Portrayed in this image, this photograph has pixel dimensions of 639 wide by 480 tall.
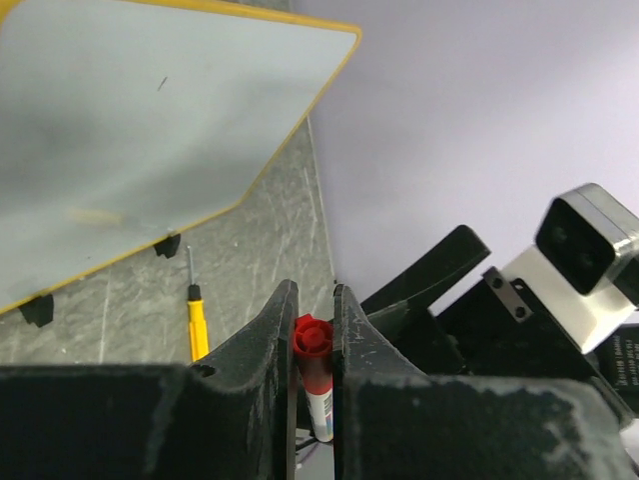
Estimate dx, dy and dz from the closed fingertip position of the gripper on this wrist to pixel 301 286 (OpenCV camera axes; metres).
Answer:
(-0.032, 0.062, 0.602)

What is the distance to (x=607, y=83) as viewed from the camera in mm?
616

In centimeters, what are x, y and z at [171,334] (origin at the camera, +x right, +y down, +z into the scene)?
(-17.3, 11.0, 51.0)

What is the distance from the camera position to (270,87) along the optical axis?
1.238ft

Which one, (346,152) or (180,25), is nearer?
(180,25)

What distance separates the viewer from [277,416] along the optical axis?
0.080 metres

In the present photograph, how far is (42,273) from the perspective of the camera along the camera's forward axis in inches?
13.48

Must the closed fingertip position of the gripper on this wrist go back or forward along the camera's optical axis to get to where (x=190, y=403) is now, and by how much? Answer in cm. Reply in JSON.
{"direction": "back", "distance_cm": 10.7}

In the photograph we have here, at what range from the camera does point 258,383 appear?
0.067 meters

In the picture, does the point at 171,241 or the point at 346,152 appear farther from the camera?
the point at 346,152

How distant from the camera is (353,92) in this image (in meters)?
0.817

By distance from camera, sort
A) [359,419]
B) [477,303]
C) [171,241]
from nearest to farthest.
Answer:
[359,419] < [477,303] < [171,241]

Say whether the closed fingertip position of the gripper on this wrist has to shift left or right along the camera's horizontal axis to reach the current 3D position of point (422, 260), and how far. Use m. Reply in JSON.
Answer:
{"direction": "right", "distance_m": 0.056}

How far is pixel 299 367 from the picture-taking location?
0.115 m

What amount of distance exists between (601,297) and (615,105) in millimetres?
562

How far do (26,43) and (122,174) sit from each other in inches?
5.62

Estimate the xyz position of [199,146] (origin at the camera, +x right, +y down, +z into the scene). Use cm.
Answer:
(-10.2, -8.0, 37.3)

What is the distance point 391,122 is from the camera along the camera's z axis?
2.594 feet

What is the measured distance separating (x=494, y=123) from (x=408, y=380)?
756mm

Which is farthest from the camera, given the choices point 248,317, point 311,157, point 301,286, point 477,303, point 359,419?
point 311,157

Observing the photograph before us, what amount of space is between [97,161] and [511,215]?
25.20 inches

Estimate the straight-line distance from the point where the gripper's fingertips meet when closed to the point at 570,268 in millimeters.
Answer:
135

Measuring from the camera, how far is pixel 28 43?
182 mm

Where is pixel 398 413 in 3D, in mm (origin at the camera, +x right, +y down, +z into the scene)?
(6, 13, 33)

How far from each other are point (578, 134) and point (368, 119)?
1.165ft

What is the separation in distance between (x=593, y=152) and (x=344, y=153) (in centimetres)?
42.7

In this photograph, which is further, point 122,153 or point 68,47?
point 122,153
